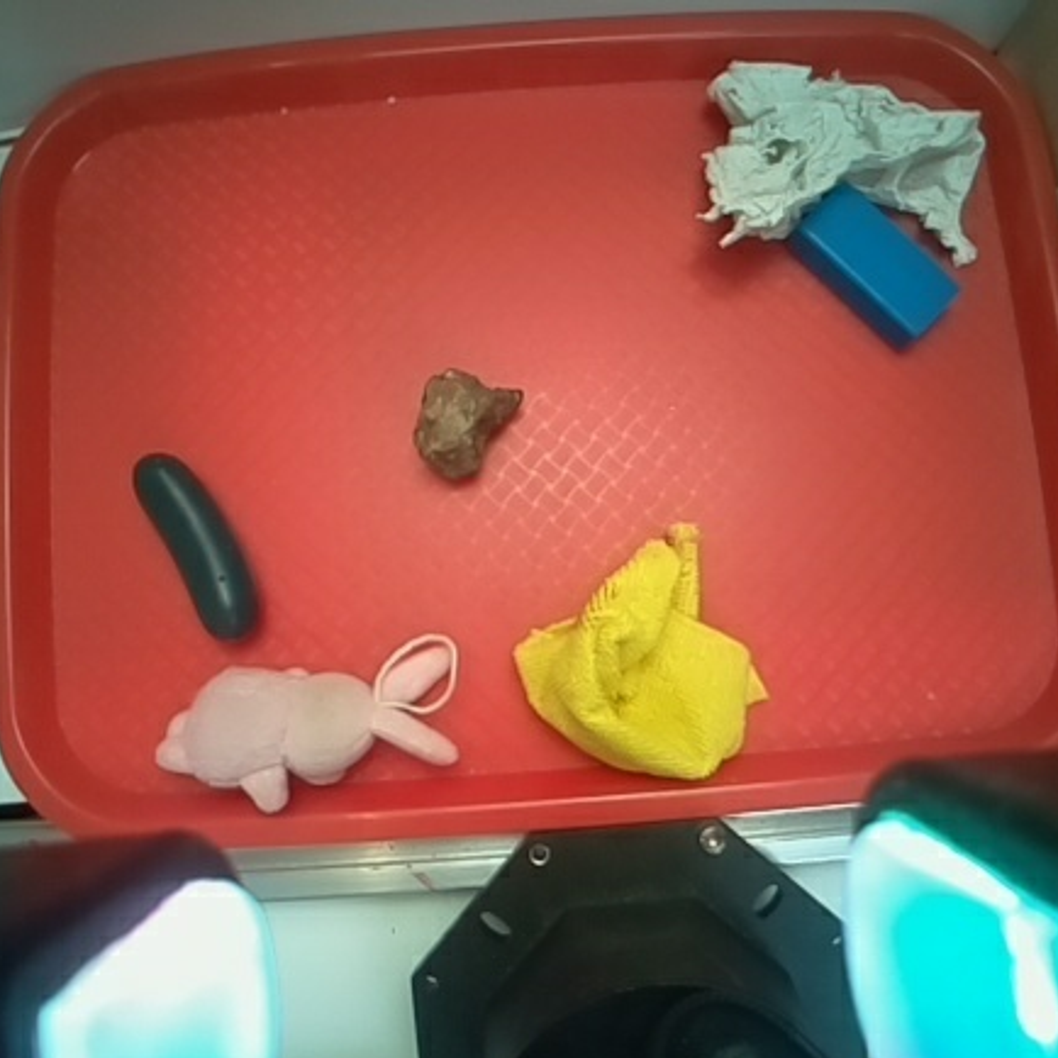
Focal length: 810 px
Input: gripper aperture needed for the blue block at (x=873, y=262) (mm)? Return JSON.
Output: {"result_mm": 36}
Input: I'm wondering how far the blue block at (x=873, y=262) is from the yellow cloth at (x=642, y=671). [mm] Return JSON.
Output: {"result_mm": 187}
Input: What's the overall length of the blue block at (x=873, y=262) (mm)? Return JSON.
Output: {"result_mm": 66}
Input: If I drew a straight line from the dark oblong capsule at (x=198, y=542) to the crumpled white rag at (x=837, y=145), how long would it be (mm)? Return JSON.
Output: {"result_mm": 286}
